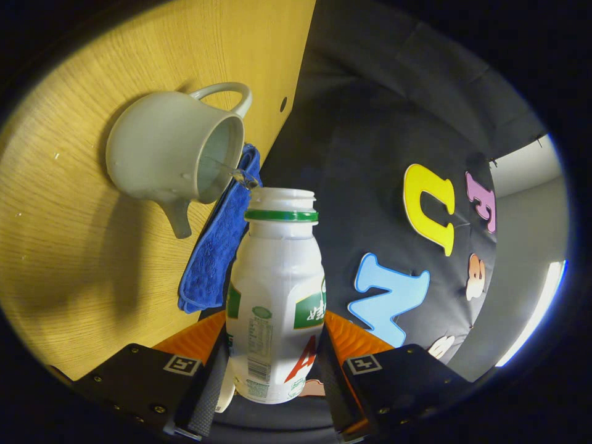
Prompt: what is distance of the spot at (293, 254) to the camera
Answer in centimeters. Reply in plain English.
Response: In camera coordinates, the spot at (293, 254) has a depth of 9.0cm.

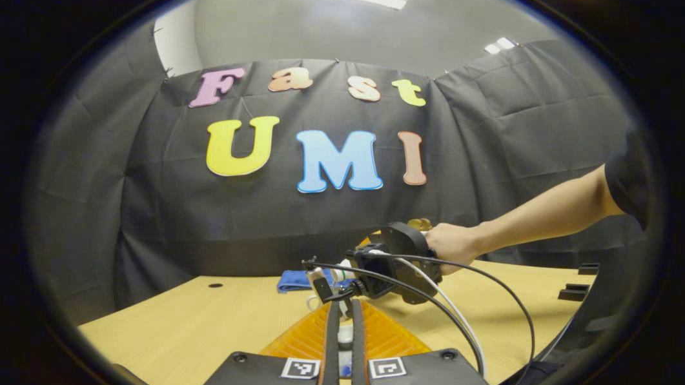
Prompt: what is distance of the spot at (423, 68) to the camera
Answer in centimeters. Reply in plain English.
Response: In camera coordinates, the spot at (423, 68) has a depth of 142.8cm.

